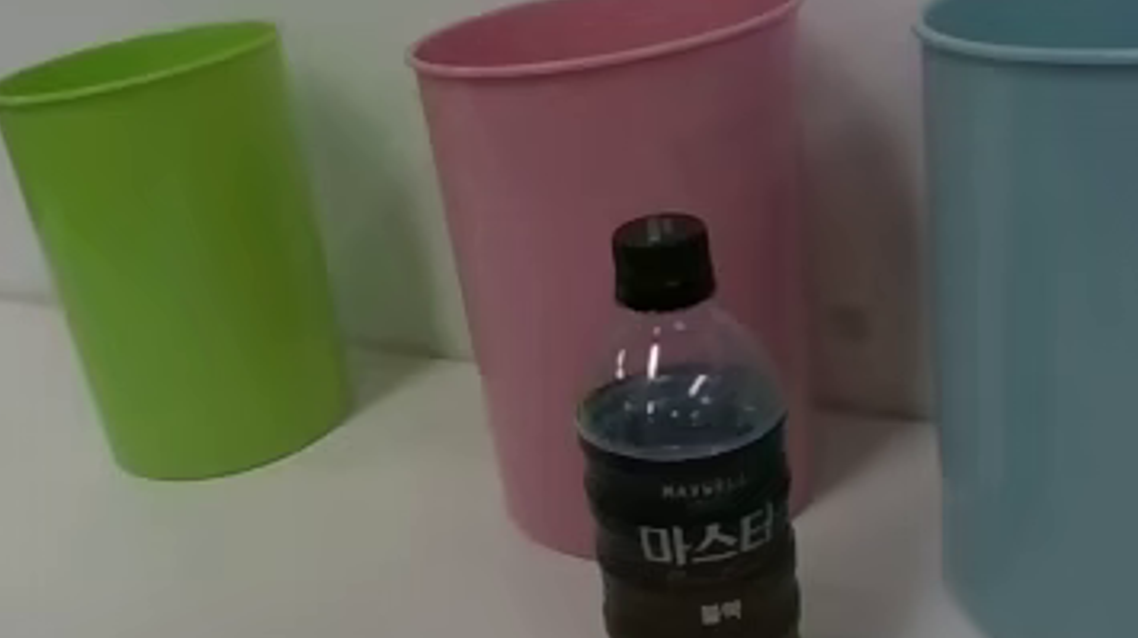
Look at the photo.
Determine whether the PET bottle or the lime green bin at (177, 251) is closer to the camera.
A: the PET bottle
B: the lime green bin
A
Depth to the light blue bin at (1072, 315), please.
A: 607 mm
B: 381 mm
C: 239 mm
B
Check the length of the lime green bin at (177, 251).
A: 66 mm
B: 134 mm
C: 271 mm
C
